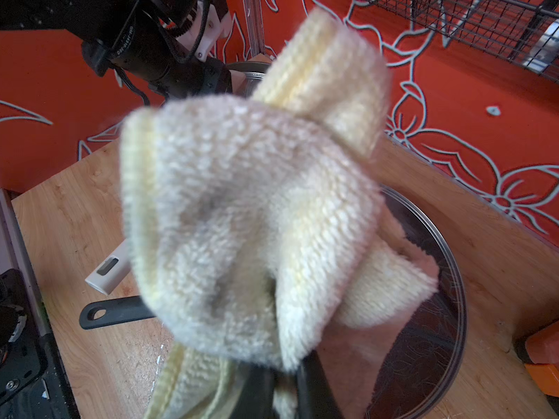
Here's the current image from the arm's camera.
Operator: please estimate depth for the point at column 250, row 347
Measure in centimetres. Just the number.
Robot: 7.0
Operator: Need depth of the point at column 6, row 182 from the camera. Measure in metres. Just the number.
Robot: 0.534
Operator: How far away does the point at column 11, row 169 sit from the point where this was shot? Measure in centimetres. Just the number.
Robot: 52.8
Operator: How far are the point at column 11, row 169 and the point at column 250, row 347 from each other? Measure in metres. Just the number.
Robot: 0.747
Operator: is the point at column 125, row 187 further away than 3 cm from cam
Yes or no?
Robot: Yes.
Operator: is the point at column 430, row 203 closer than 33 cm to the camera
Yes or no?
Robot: No.
